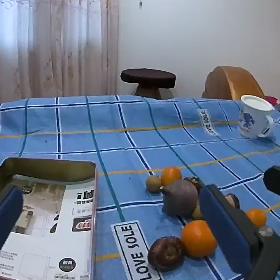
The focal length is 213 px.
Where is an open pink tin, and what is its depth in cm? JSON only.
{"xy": [47, 222], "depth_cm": 25.2}
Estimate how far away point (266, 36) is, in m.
1.940
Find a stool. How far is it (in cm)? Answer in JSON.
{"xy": [148, 81], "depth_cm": 214.6}
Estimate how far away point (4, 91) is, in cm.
122.1
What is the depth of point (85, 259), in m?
0.203
